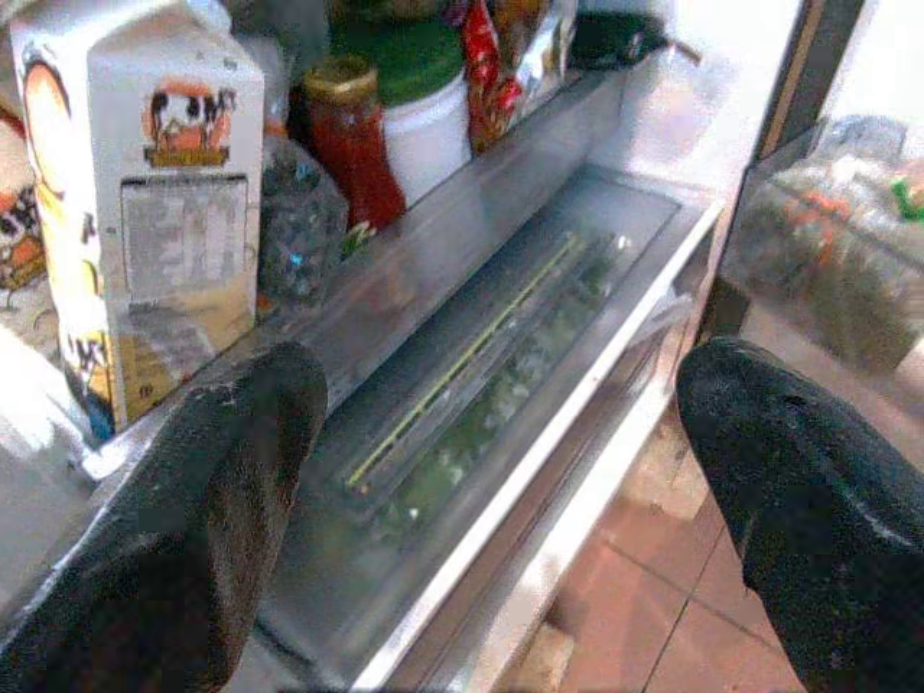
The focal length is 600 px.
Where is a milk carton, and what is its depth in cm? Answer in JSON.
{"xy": [142, 97], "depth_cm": 20.4}
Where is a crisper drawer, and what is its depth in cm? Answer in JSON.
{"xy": [428, 455], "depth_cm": 38.5}
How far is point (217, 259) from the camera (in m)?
0.254
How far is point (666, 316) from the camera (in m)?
0.468
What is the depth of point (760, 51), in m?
0.429
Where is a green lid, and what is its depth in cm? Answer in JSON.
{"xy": [415, 54], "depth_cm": 34.1}
